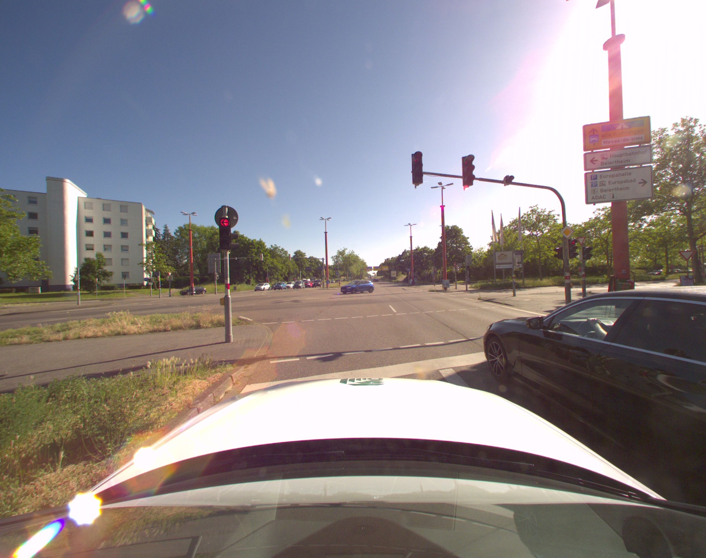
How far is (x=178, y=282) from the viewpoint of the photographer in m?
57.0

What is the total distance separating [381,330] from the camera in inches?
318

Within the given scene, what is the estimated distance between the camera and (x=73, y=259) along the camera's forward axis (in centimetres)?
4958

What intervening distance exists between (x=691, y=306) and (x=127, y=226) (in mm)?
75054

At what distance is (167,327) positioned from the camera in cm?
903

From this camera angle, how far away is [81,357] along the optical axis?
5.78 m

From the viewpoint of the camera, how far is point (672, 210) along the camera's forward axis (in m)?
25.7

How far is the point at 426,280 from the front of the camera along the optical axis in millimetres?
75899

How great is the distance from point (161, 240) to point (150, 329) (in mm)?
86801

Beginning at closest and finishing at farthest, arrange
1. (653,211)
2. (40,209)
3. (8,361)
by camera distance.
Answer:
1. (8,361)
2. (653,211)
3. (40,209)

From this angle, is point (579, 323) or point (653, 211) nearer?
point (579, 323)

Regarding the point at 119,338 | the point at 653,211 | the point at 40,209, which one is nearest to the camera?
the point at 119,338

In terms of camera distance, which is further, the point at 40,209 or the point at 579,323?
the point at 40,209

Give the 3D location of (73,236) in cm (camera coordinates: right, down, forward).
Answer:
(-5384, -756, 5004)

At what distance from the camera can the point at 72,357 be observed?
5.80 meters

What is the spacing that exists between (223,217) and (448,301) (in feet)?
47.5

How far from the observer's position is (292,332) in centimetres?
802

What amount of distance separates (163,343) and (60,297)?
5291 centimetres

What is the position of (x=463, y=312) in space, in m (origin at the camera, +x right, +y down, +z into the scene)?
(4.61, 1.53, 11.52)

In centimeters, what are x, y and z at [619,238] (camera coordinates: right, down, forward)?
(4087, -594, 4125)

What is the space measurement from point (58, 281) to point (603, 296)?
72.0 metres

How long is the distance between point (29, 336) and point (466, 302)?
18.2 metres

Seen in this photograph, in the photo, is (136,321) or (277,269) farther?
(277,269)
